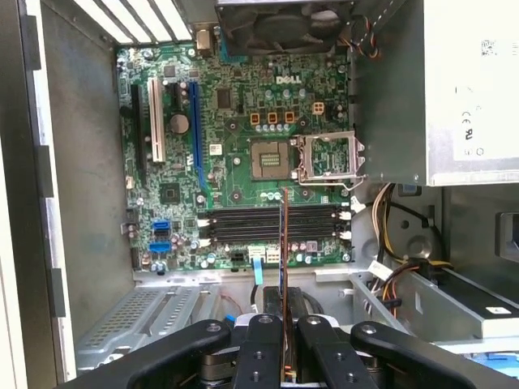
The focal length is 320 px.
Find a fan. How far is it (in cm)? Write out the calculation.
Pixel: (305, 27)
Opposite edges: (221, 29), (343, 26)
Size in pixels = √((343 - 221)² + (29 - 26)²) = 122 px
Real size ≈ 9.0 cm
Distance = focal length · real size / size in pixels = 320 · 9.0 / 122 = 23.6 cm
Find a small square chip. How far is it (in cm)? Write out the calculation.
Pixel: (170, 190)
Opposite edges: (160, 193), (180, 193)
Size in pixels = 180 - 160 = 20 px
Real size ≈ 2.2 cm
Distance = focal length · real size / size in pixels = 320 · 2.2 / 20 = 35.2 cm
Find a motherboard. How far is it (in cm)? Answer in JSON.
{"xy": [224, 131], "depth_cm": 34.3}
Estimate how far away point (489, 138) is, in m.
0.205
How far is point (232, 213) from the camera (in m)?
0.346
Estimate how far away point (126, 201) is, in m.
0.348
